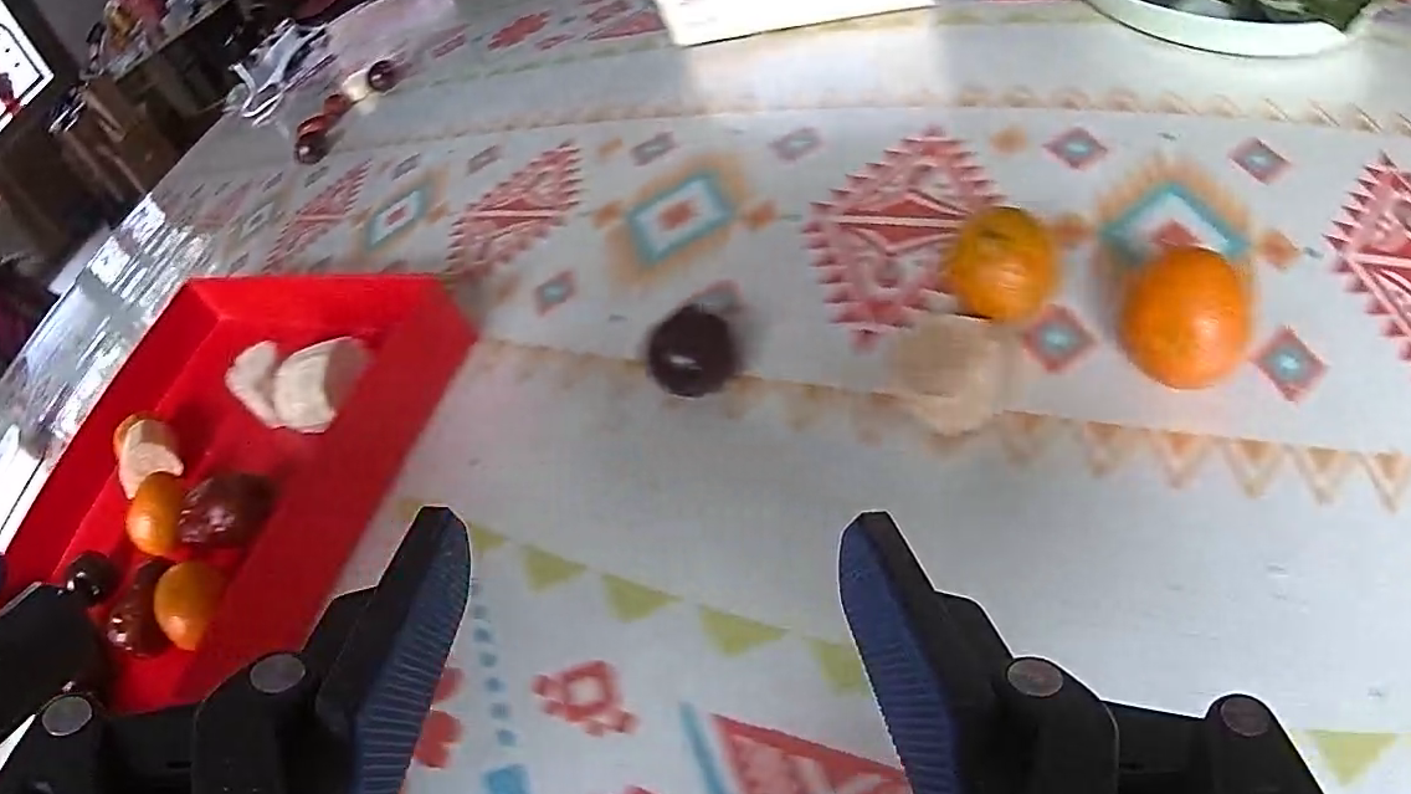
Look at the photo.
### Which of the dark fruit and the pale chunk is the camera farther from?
The dark fruit

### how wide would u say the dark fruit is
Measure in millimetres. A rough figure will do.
About 27 millimeters

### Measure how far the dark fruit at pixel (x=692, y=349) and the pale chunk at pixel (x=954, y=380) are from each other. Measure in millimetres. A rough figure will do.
About 75 millimeters

